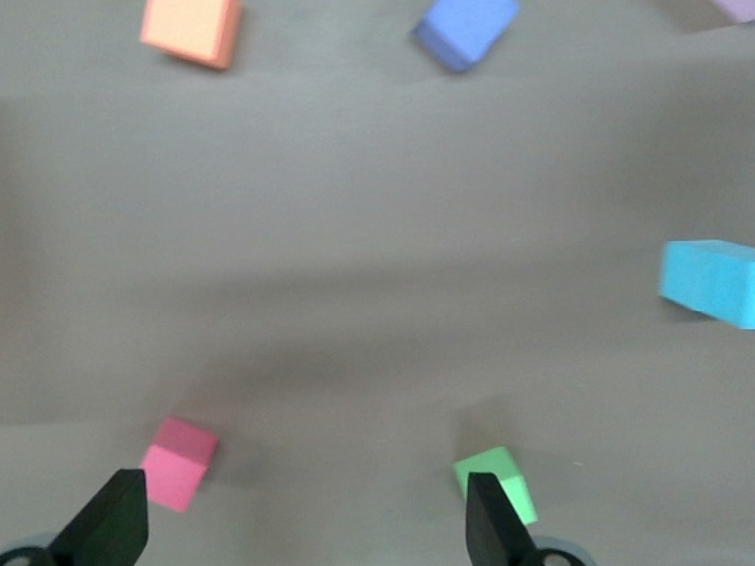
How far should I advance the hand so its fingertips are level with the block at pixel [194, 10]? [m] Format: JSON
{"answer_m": 0.302}
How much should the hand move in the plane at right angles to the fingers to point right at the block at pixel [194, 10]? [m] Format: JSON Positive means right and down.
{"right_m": -0.113, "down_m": -0.257}
